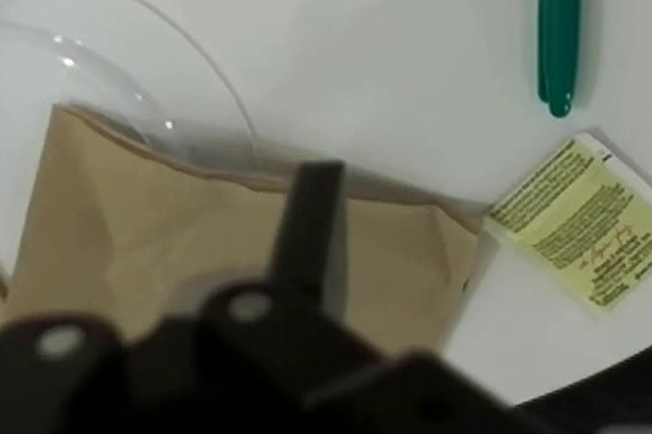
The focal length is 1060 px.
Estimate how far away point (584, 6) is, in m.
0.366
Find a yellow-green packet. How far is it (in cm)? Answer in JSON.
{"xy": [595, 219], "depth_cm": 39.7}
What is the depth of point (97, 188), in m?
0.374
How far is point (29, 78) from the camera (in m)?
0.370
